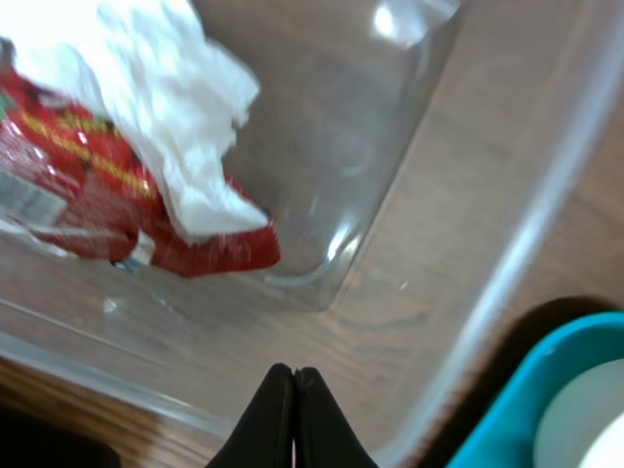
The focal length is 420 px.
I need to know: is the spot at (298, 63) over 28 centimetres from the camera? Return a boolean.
false

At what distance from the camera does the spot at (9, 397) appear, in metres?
0.208 metres

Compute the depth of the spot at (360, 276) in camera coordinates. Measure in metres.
0.212 metres

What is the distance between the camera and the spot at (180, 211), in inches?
6.2 inches

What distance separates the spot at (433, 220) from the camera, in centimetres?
21.1 centimetres

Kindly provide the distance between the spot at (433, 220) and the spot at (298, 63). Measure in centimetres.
9.9 centimetres

